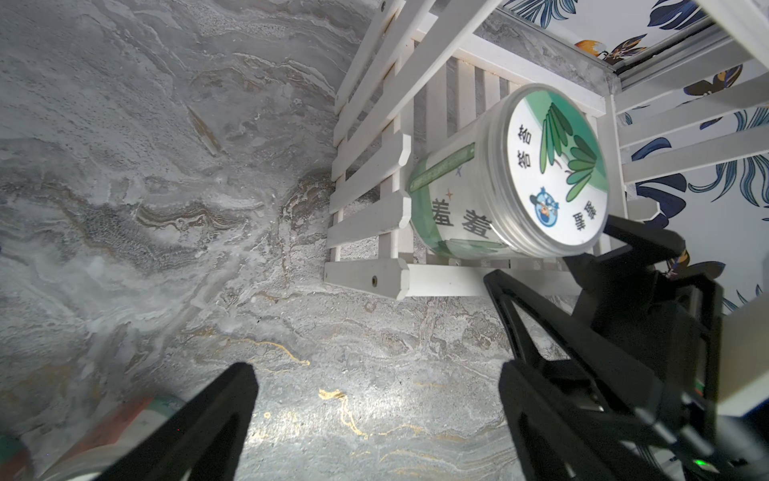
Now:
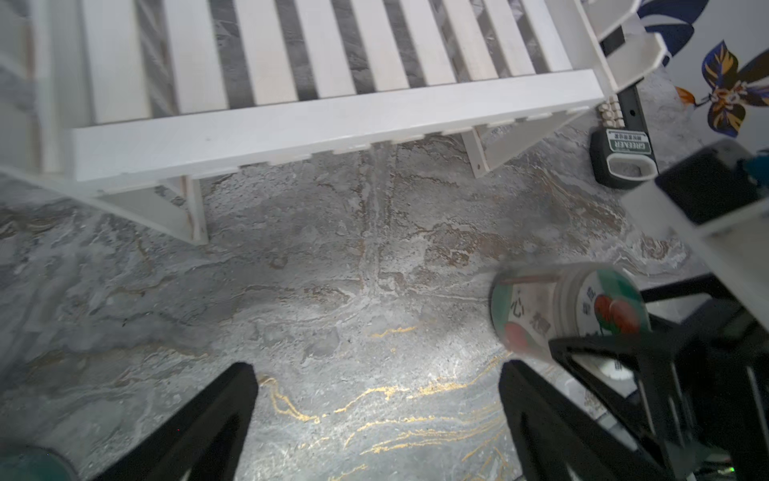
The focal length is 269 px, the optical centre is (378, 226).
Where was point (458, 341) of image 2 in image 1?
[469, 405]
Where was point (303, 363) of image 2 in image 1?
[367, 390]
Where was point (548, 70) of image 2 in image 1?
hidden
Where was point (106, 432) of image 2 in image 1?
hidden
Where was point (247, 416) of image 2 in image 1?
on the gripper
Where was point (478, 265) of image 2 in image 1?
[494, 352]
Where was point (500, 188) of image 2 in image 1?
hidden
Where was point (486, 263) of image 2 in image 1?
[500, 352]
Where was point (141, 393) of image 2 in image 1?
[257, 379]
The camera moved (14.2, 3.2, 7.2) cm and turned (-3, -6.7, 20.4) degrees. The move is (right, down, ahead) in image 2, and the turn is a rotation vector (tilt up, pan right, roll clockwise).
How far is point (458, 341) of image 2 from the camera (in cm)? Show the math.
Match in image 1: (469, 405)
Lens distortion: small, but non-square pixels can throw off triangulation
Depth by eye ≈ 26.2 cm
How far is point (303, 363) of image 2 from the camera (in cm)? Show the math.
Match in image 1: (367, 390)
Lens distortion: small, but non-square pixels can throw off triangulation
Depth by eye ≈ 22.7 cm
